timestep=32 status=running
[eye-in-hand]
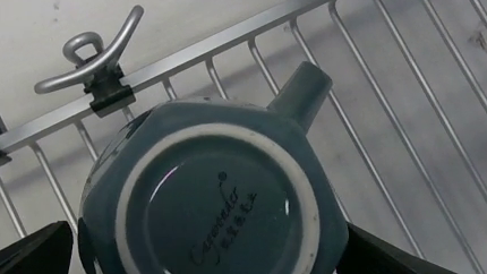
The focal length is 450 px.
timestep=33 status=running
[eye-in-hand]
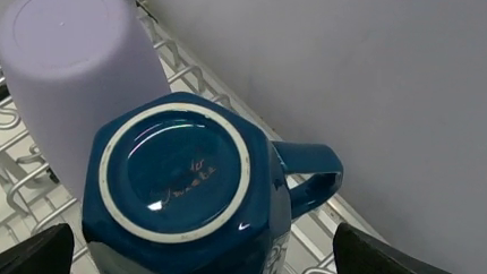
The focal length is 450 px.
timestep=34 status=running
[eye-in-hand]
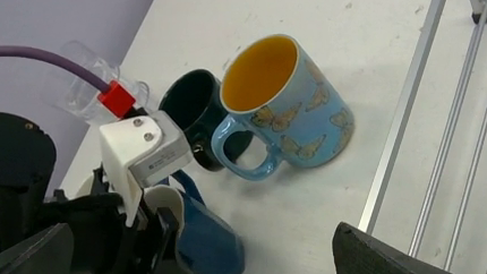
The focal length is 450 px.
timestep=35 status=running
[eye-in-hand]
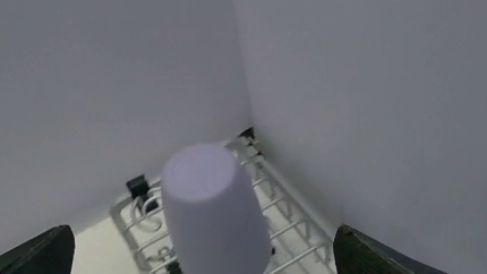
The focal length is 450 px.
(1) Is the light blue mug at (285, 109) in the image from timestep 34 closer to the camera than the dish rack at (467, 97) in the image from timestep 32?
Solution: No.
